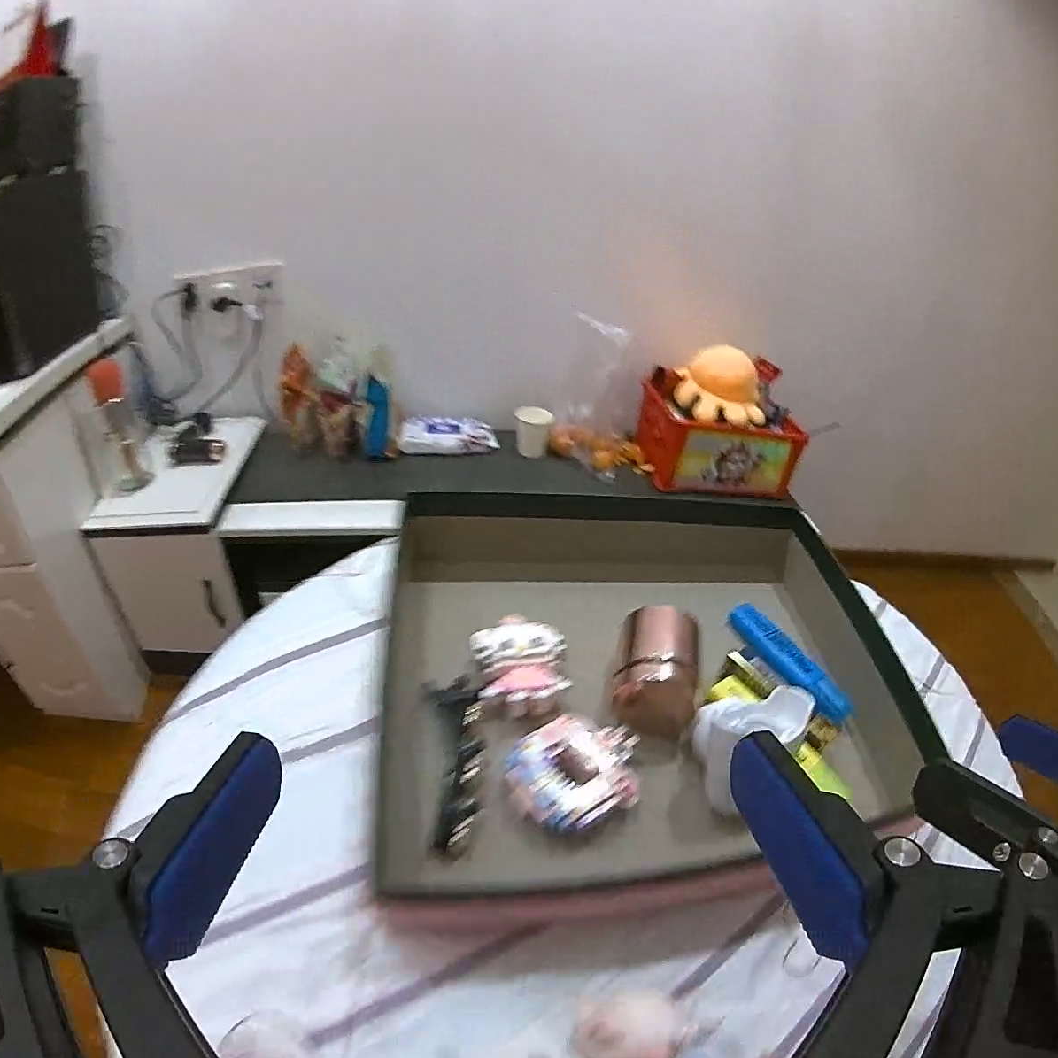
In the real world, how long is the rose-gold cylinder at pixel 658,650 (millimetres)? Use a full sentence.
The longest side of the rose-gold cylinder at pixel 658,650 is approximately 69 millimetres.
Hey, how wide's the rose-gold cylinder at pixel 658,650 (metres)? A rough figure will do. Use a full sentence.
The estimated width of the rose-gold cylinder at pixel 658,650 is 0.04 metres.
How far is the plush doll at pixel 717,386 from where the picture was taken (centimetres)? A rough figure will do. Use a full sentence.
Seen from the camera, the plush doll at pixel 717,386 lies at a depth of 97 centimetres.
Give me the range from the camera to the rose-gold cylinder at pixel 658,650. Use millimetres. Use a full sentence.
The depth of the rose-gold cylinder at pixel 658,650 is 265 millimetres.
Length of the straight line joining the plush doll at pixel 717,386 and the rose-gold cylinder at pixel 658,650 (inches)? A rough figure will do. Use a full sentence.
distance from the plush doll at pixel 717,386 to the rose-gold cylinder at pixel 658,650 is roughly 35 inches
